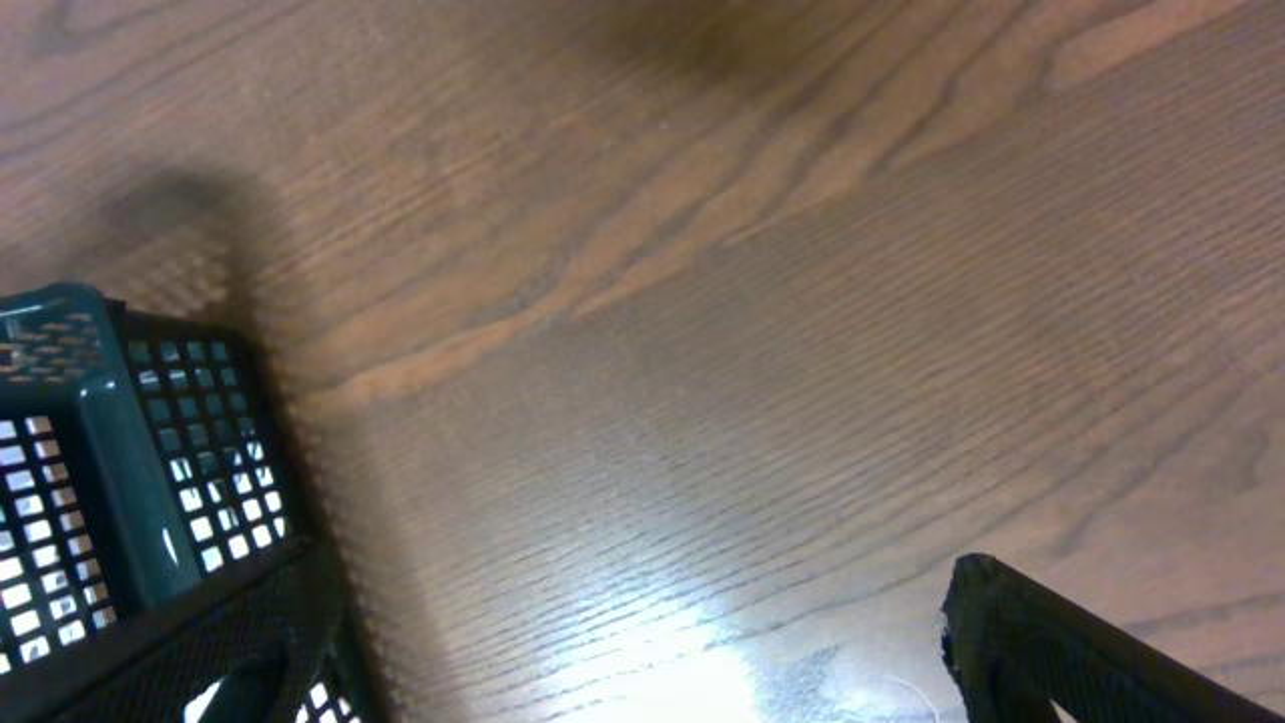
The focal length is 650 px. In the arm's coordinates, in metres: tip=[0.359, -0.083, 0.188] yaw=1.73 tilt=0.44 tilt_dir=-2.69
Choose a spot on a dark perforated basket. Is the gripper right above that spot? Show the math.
Dark perforated basket: pixel (117, 372)
Where the gripper would land: (697, 432)
Offset right in the picture ≈ -0.210 m
Offset up in the picture ≈ 0.028 m
Picture right, in the arm's axes = (cos(yaw), sin(yaw)) = (cos(1.73), sin(1.73)) = (-0.159, 0.987)
Picture up, in the arm's axes = (-sin(yaw), cos(yaw)) = (-0.987, -0.159)
Move = offset right · picture right + offset up · picture up = -0.210 · (-0.159, 0.987) + 0.028 · (-0.987, -0.159) = (0.006, -0.212) m
New position = tip + move = (0.359, -0.083) + (0.006, -0.212) = (0.365, -0.295) m
Length of the move = √(0.006² + (-0.212)²) = 0.212 m
Lined up (within 0.02 m)? 0.212 ≥ 0.02, so no
